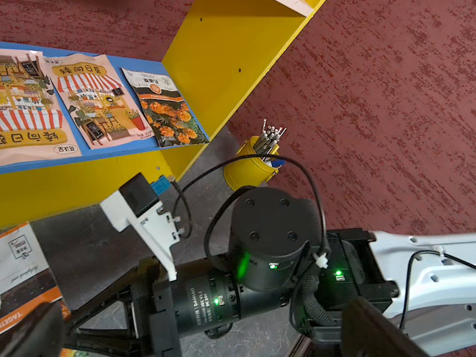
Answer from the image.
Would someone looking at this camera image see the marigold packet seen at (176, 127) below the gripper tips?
No.
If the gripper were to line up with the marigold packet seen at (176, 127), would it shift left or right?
Left.
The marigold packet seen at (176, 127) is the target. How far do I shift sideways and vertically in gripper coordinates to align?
42 millimetres left, 110 millimetres down.
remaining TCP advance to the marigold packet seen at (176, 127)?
404 millimetres.
